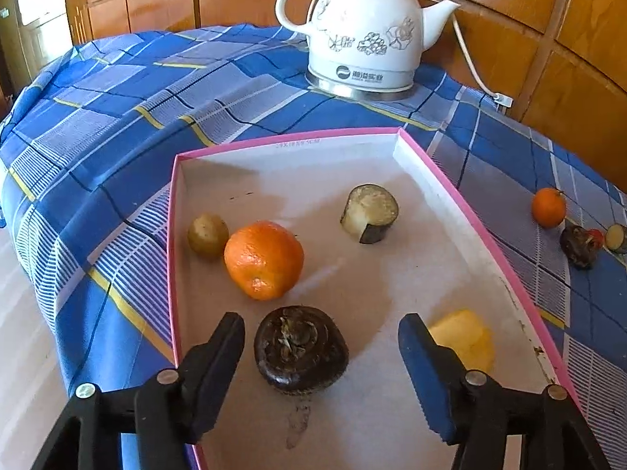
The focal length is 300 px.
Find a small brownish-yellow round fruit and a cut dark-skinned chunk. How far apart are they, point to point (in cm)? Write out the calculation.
Small brownish-yellow round fruit: pixel (207, 234), depth ≈ 16.5 cm
Cut dark-skinned chunk: pixel (370, 214), depth ≈ 18.3 cm
Gap in the image plane ≈ 9.7 cm
Depth gap = 18.3 − 16.5 = 1.8 cm
Straight-line distance = √(gap in the image plane² + depth gap²) = √(9.7² + 1.8²) = 9.9 cm
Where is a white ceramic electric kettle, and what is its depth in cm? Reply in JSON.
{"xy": [367, 32], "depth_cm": 27.5}
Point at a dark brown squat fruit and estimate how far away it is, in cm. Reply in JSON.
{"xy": [301, 352], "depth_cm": 12.5}
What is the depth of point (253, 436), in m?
0.119
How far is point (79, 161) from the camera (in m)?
0.219
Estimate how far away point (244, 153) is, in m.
0.215
